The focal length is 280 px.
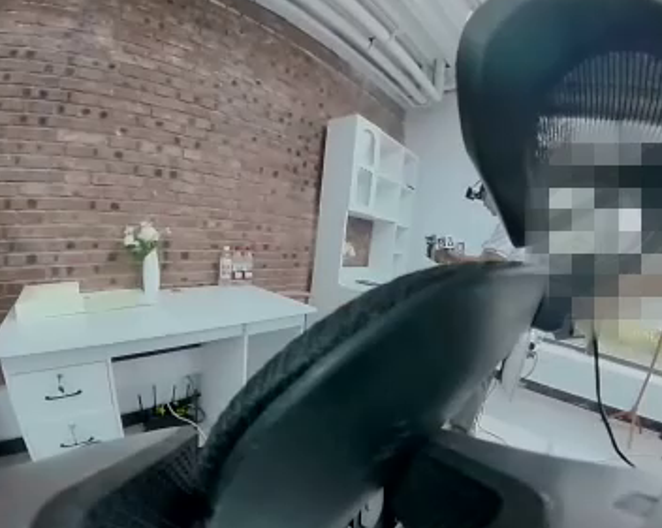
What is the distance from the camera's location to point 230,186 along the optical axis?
158.5 centimetres

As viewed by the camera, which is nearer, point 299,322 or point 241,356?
point 241,356

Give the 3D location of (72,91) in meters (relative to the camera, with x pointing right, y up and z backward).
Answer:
(-1.112, 0.809, -0.871)

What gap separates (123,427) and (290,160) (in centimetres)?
192.9

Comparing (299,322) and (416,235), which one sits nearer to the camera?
(299,322)

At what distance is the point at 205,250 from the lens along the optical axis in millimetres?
1517

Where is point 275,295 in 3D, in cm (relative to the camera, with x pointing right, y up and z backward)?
(-30.4, -17.4, -152.7)

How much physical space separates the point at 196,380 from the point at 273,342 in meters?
0.575

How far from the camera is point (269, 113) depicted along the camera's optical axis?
1.718m

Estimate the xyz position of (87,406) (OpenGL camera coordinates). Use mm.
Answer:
(-774, -446, -647)

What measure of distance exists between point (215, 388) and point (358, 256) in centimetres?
166.0

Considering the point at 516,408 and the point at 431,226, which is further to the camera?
the point at 431,226

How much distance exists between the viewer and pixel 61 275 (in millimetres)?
950

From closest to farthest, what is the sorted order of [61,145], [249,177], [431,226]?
[61,145] < [249,177] < [431,226]

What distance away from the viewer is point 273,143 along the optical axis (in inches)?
69.88

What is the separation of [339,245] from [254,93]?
114.4 cm

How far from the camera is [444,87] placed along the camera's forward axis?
2.731m

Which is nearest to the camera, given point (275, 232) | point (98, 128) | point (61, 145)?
point (61, 145)

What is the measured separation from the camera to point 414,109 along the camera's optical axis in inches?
119.44

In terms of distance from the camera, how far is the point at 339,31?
180.4 cm

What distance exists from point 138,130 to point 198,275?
2.703 ft

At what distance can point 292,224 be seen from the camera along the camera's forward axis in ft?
6.545

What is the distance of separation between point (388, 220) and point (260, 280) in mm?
1229
